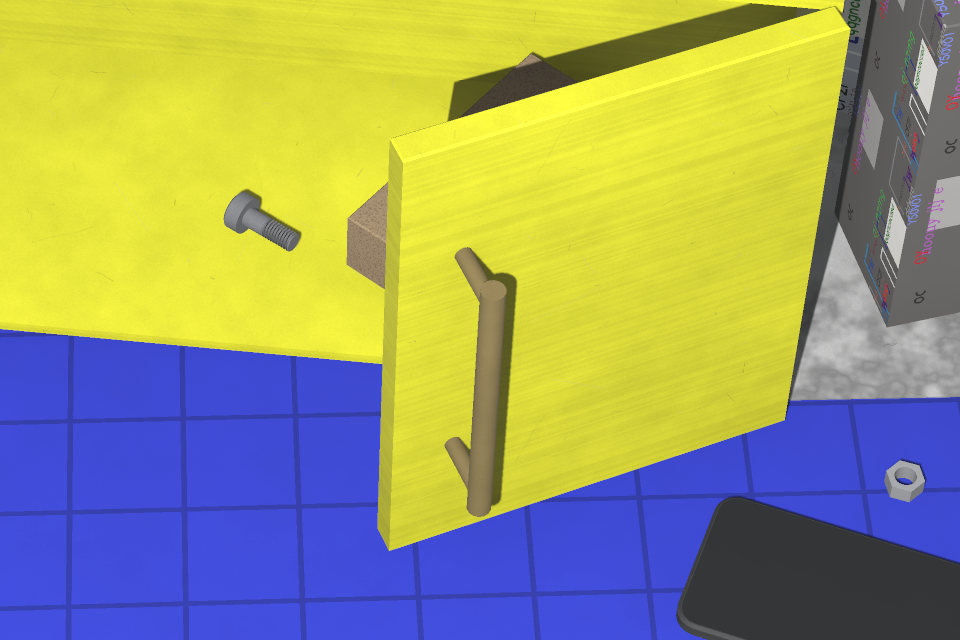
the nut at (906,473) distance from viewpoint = 1.76m
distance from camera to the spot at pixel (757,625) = 1.70m
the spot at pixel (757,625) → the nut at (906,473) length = 0.12m
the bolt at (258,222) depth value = 1.82m
